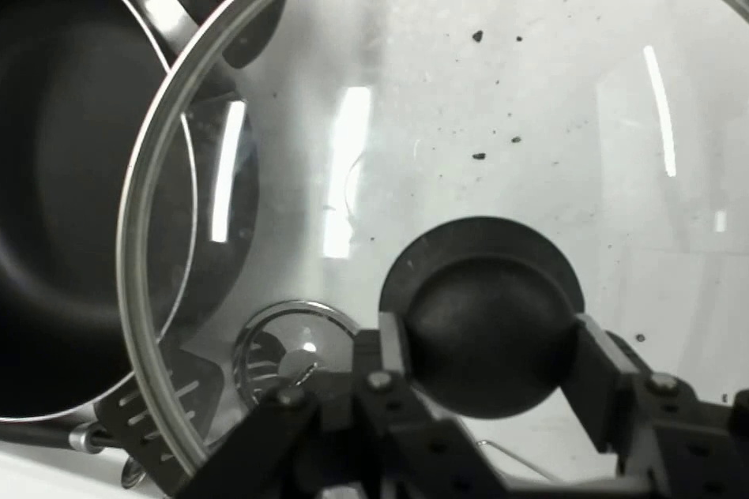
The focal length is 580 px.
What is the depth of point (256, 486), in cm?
9.2
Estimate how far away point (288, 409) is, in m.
0.113
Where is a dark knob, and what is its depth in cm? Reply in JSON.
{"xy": [492, 311], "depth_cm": 15.5}
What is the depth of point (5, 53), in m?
0.371
